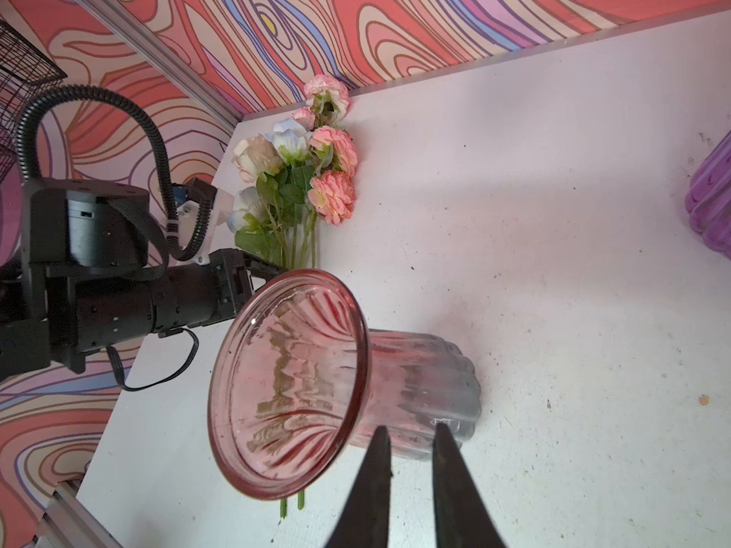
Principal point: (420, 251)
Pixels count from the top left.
- vector from the fingertips to the pink vase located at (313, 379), camera axes (x right, y up, z backward), in mm?
= (-56, -21, -107)
